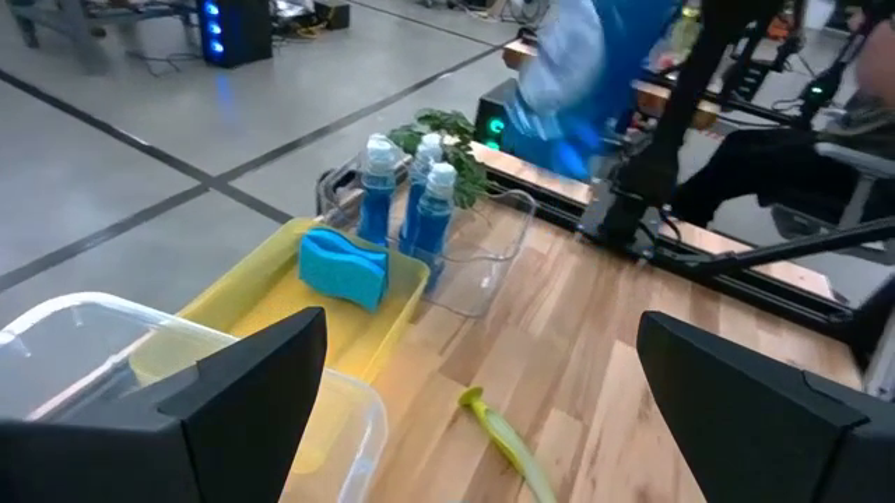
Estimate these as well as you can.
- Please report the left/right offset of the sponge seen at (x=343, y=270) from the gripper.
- 13.6 cm left, more or less.
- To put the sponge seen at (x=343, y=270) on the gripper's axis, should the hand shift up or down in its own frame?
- The gripper should go down.
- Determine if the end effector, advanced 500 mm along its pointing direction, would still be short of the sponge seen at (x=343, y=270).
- No
